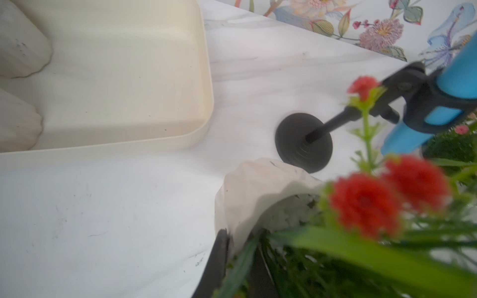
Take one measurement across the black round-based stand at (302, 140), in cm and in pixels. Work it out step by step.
Real size: about 11.2 cm
Edges: (276, 129), (331, 153)
Size in pixels = sqrt((331 - 276)^2 + (153 - 129)^2) = 60 px
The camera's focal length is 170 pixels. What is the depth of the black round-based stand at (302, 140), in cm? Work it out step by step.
Depth = focal length * real size / size in pixels = 170 * 11.2 / 60 = 31.7 cm
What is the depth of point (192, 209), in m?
0.259
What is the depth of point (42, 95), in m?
0.265
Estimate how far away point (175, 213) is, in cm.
25.4
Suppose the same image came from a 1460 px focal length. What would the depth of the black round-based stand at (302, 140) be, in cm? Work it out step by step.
Depth = focal length * real size / size in pixels = 1460 * 11.2 / 60 = 272.5 cm
